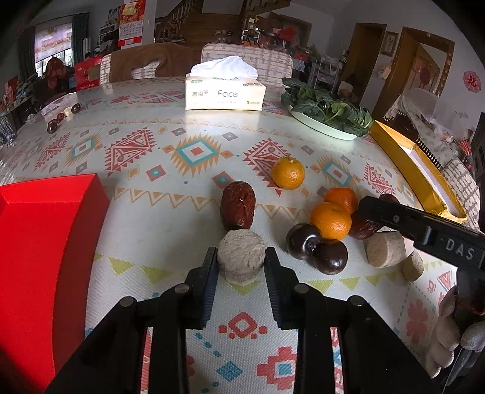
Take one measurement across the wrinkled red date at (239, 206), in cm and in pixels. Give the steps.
True span ≈ 2.6 cm
Edges: (221, 204), (254, 209)
Span in the image = sqrt((254 - 221)^2 + (209 - 204)^2) = 33 px
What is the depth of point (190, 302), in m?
0.073
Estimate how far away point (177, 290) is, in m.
0.076
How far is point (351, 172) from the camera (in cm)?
24.0
